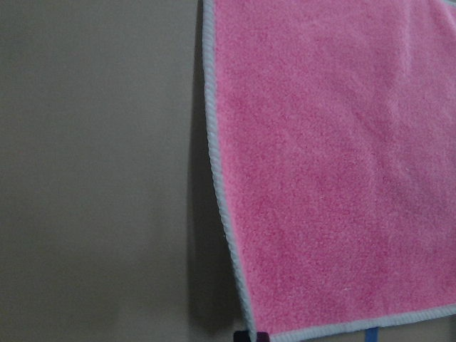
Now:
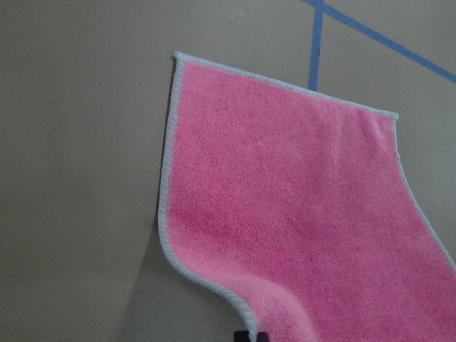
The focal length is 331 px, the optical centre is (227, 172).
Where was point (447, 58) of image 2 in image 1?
out of view
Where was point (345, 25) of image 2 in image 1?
out of view
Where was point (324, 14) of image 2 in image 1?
out of view
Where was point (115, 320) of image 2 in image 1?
out of view
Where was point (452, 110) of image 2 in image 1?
out of view
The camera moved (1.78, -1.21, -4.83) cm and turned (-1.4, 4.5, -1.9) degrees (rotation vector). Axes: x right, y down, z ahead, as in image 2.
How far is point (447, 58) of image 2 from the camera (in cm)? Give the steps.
In image 1: out of view, so can't triangulate
Depth by eye ≈ 38.9 cm
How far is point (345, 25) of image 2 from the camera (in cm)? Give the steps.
In image 1: out of view, so can't triangulate
Depth by eye ≈ 31.8 cm
